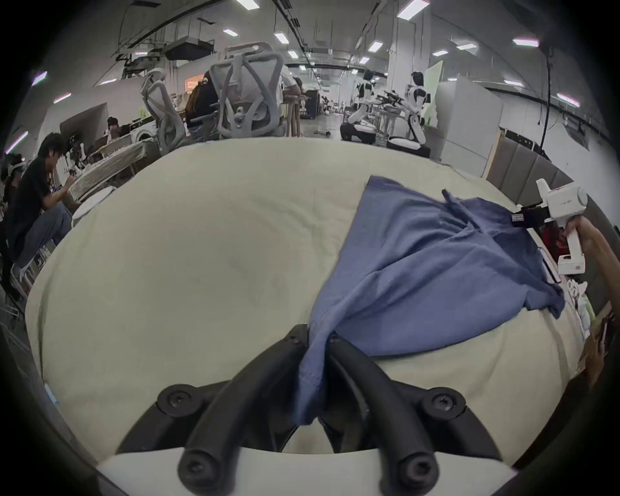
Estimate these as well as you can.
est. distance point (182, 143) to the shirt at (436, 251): 1.711 m
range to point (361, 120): 3.180 m
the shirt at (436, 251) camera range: 0.207 m
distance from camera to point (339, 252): 0.236 m
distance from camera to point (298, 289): 0.192 m
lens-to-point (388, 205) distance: 0.313 m
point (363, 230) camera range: 0.259 m
